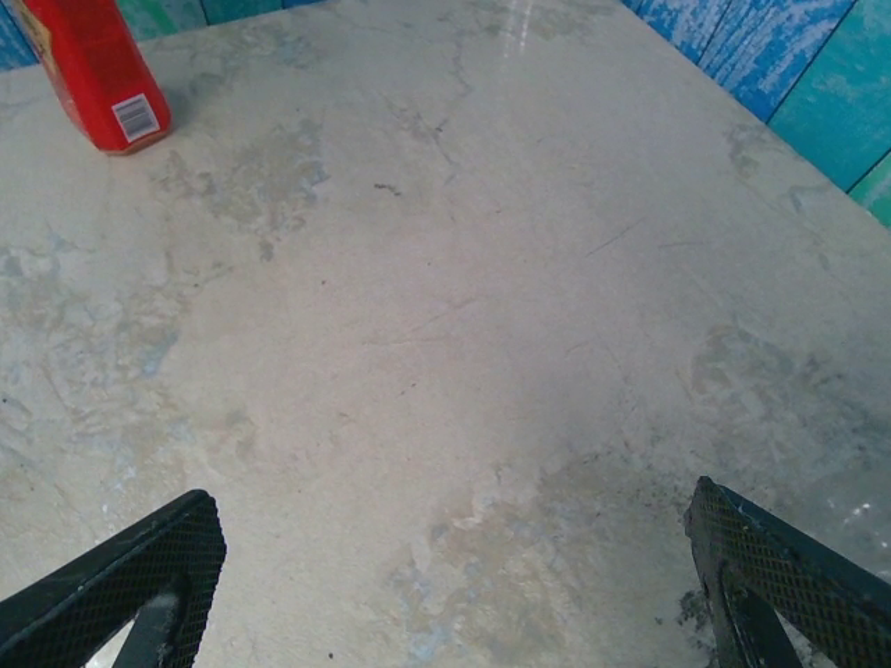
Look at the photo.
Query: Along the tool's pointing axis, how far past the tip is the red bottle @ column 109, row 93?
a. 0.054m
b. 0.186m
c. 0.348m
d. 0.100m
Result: c. 0.348m
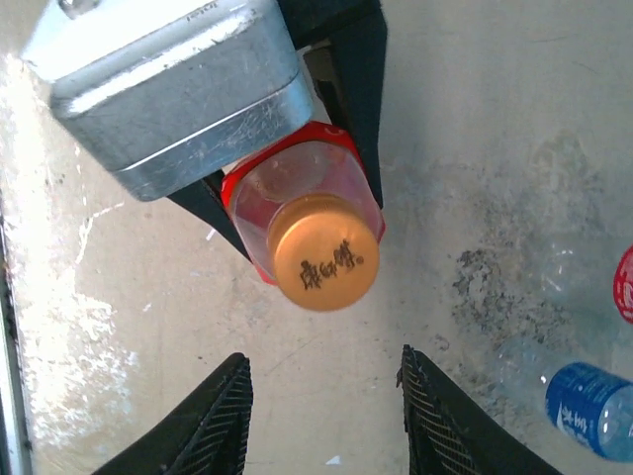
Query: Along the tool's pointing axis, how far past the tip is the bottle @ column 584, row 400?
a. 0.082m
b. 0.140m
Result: b. 0.140m
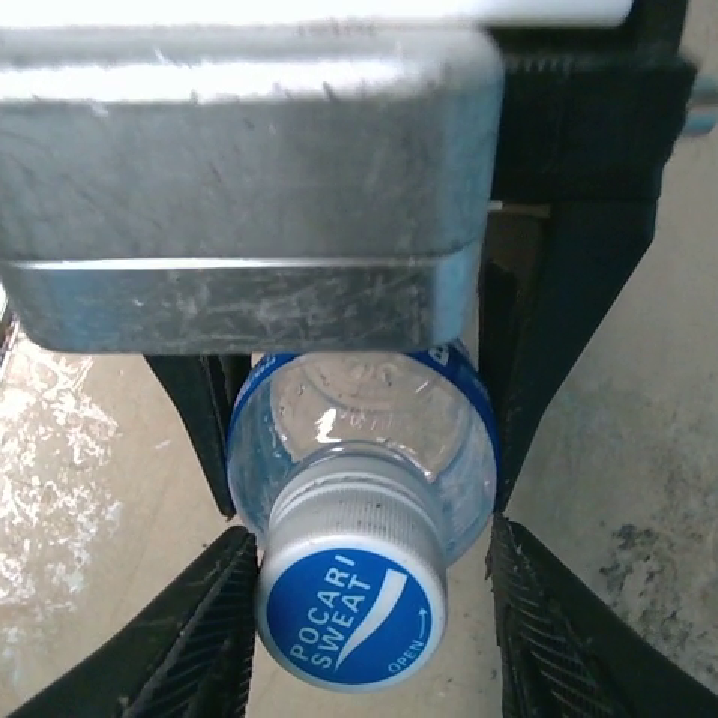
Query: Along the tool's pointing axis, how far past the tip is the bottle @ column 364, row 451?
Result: 0.021m.
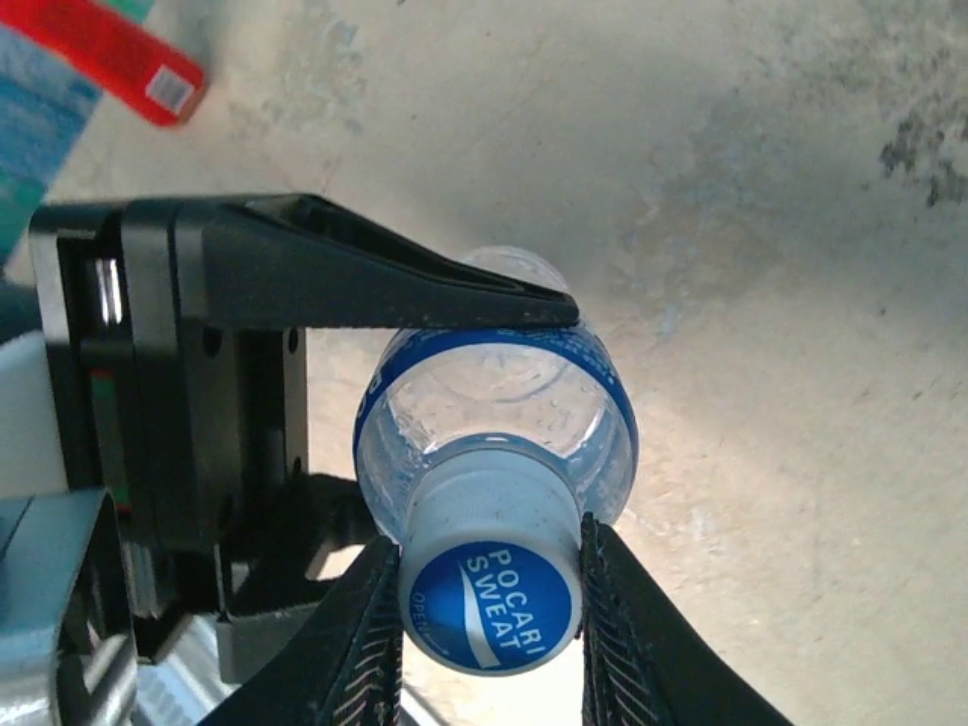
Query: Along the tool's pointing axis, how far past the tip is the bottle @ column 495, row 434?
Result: 0.024m.
